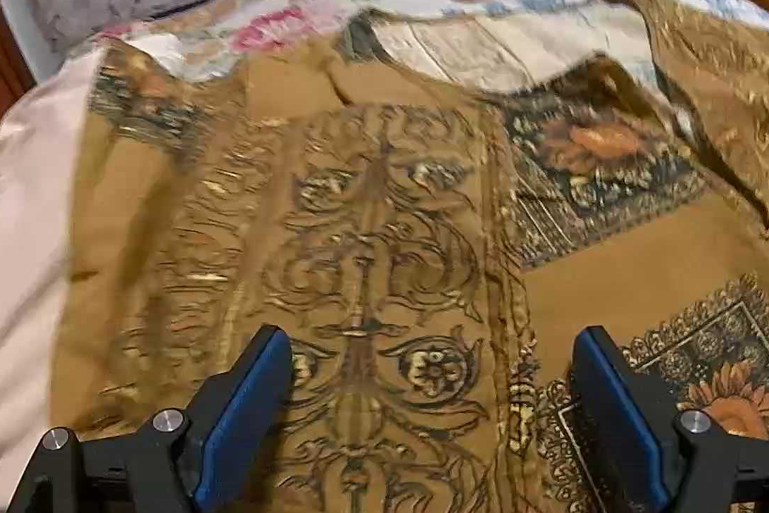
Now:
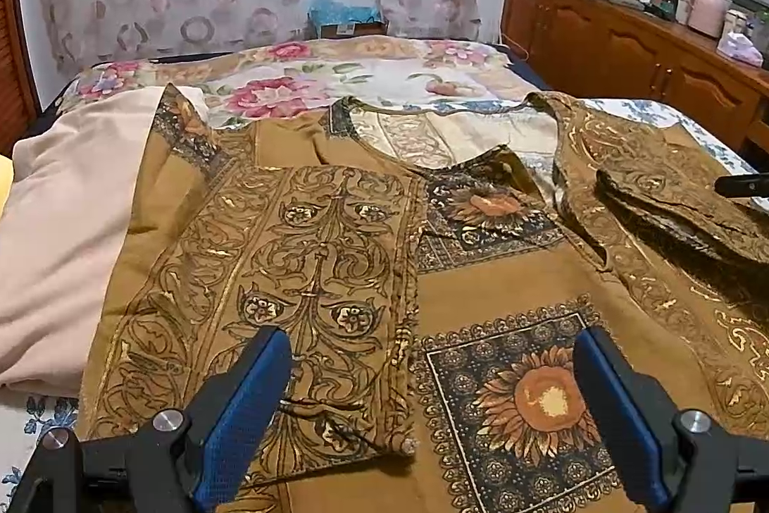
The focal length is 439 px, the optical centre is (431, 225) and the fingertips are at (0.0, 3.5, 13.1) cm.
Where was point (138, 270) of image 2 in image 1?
[81, 354]
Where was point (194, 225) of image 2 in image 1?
[163, 242]
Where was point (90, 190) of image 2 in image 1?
[30, 214]
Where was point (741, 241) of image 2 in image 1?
out of view
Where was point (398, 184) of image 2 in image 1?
[463, 121]
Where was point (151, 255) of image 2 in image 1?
[94, 325]
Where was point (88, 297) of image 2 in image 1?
[32, 396]
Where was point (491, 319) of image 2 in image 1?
[640, 334]
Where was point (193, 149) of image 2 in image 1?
[152, 122]
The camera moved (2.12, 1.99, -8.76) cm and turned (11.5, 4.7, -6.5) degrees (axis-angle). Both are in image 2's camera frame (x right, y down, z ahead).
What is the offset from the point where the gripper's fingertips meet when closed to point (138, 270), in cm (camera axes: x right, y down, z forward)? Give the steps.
Match in image 1: (81, 354)
Lens distortion: too large to triangulate
Depth ≈ 16.2 cm
Right of the camera ≈ -13.0 cm
Down from the camera ≈ 2.0 cm
Offset = (right, down, depth) − fingertips = (-13.0, 2.0, 16.2) − (0.0, 3.5, 13.1) = (-13.0, -1.5, 3.1) cm
Would closing now pinch that exact spot? no
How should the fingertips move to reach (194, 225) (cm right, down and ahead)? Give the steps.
Match in image 1: (163, 242)
Lens distortion: noticeable, but triangulation still works here
Corrected for the turn = (163, 242) rotated by (-11.5, -4.7, 6.5) degrees = (99, 300)
Parallax in x = 99 − 194 = -95 px
Pixels from centre = 99 − 431 = -332 px
Depth = (focal length × move right − pixels from centre × move ahead) / parallax = (439 × 2.12 − (-332) × (-8.76)) / (-95) = (930.68 − 2908.32) / (-95) = -1977.64 / (-95) = 20.8 cm
Right of the camera ≈ -12.6 cm
Down from the camera ≈ 0.0 cm
Offset = (right, down, depth) − fingertips = (-12.6, 0.0, 20.8) − (0.0, 3.5, 13.1) = (-12.6, -3.5, 7.7) cm
Would closing now pinch that exact spot? no
